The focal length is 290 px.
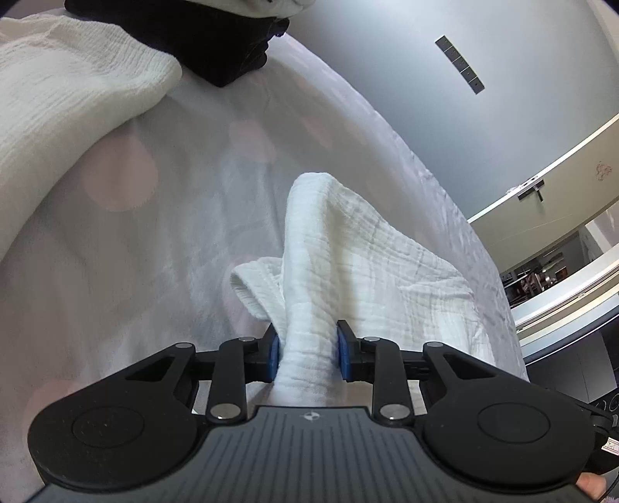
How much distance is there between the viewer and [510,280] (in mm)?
3636

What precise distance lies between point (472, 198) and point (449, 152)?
40.8 centimetres

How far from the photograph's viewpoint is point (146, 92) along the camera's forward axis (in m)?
0.169

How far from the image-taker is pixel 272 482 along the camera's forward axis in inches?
1.54

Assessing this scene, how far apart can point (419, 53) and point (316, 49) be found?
0.626 metres

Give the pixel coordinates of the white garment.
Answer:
(371, 263)

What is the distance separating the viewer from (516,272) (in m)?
3.539

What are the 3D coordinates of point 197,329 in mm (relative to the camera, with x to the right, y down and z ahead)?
(-70, 44, 165)

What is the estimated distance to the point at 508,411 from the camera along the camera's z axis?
0.050m

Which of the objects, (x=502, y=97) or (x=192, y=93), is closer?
(x=192, y=93)

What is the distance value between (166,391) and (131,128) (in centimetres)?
21.9

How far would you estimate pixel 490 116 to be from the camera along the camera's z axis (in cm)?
144.0

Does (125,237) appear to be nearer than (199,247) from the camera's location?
Yes

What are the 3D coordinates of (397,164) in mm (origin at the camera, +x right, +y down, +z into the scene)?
(226, -246, 700)

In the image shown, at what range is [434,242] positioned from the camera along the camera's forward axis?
0.596m

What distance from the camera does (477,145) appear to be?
5.216 ft

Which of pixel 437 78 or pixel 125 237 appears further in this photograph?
pixel 437 78

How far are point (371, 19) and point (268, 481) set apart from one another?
189.1 centimetres
